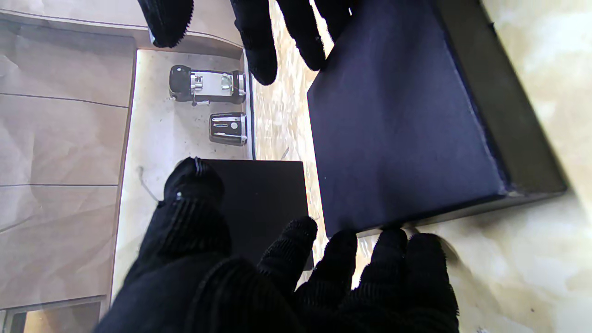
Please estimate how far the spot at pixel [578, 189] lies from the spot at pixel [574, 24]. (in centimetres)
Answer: 6 cm.
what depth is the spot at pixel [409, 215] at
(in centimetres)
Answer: 12 cm.
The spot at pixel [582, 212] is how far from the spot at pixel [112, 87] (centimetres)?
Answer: 87 cm.
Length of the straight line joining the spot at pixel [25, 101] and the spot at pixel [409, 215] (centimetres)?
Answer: 84 cm.
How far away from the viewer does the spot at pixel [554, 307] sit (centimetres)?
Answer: 10 cm.
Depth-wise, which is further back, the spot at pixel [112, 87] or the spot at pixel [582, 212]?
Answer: The spot at pixel [112, 87].
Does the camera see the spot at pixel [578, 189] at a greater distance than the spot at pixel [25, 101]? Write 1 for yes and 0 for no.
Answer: 0
